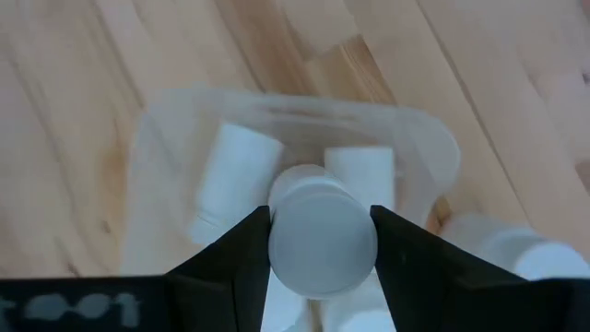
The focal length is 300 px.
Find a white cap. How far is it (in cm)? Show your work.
Location: (323, 241)
Endpoints: (323, 183), (323, 298)
Span in pixels = 298 − 183 = 115 px
Actual span ≈ 3.7 cm
Distance from the camera = focal length × actual span / span in pixels = 300 × 3.7 / 115 = 9.7 cm
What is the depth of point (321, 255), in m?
0.094
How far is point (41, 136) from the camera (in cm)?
21.0
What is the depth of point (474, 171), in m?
0.202
